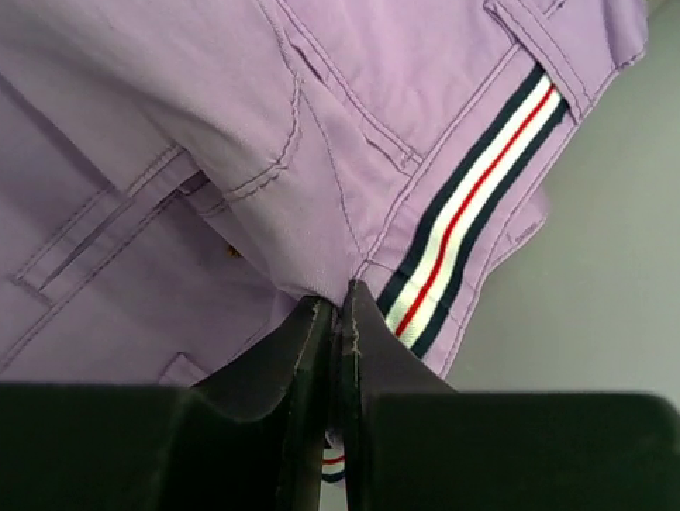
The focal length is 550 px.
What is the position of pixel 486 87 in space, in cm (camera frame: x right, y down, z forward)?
(5.4, -6.2, 20.0)

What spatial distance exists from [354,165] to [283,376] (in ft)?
0.338

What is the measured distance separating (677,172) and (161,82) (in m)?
0.234

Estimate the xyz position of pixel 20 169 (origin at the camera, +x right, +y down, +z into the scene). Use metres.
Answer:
(-0.089, -0.024, 0.155)

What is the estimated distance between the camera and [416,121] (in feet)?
0.621

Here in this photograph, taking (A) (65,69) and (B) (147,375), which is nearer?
(A) (65,69)

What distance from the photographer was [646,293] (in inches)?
8.65

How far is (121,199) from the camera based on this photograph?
161mm

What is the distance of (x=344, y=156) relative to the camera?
17.3 cm

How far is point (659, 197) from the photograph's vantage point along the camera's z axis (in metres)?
0.246

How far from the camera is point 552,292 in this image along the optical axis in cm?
24.5

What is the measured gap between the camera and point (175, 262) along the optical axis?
17.5cm

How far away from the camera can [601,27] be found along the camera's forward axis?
217 millimetres

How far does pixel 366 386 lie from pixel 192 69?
0.088 meters

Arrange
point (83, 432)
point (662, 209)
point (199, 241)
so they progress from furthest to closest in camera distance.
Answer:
point (662, 209)
point (199, 241)
point (83, 432)

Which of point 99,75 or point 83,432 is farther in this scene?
point 99,75

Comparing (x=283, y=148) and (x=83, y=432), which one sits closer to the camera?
(x=83, y=432)

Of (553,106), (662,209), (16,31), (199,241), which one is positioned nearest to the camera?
(16,31)

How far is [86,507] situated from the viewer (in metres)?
0.031

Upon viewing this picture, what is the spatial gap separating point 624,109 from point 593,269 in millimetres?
112

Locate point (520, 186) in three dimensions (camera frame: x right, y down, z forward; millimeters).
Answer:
(71, -27, 212)

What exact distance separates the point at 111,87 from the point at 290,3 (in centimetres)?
6.1

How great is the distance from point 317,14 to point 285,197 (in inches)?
2.73
